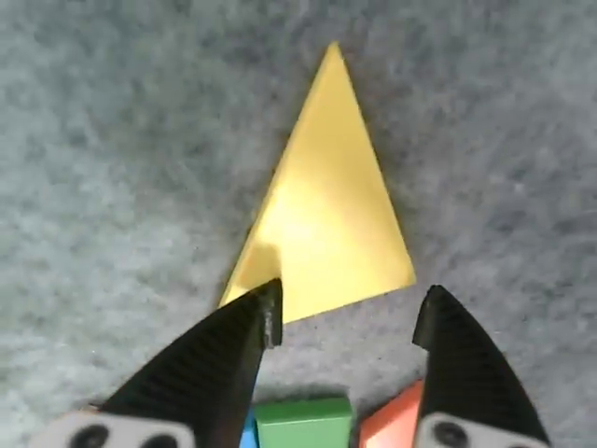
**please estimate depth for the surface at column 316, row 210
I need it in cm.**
10.5

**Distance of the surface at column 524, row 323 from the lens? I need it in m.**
0.140

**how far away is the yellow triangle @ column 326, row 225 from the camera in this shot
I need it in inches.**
4.2

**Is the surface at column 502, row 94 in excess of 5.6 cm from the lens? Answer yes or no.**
Yes.

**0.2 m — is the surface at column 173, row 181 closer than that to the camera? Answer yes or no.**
Yes.

